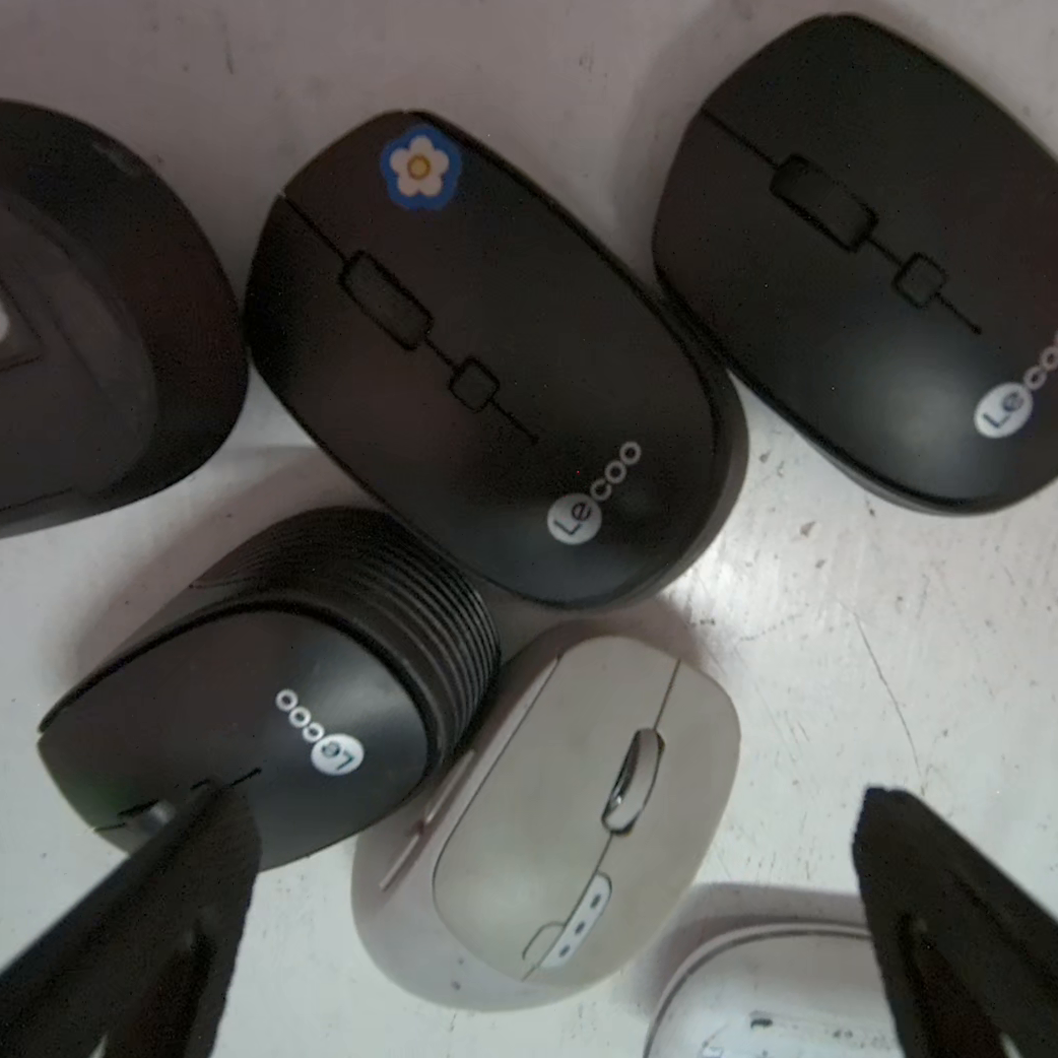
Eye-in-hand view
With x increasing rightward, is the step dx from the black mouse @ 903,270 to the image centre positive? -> No
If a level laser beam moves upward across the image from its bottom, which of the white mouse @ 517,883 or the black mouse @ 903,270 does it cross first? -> The white mouse
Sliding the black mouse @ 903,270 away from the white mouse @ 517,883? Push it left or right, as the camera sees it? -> Right
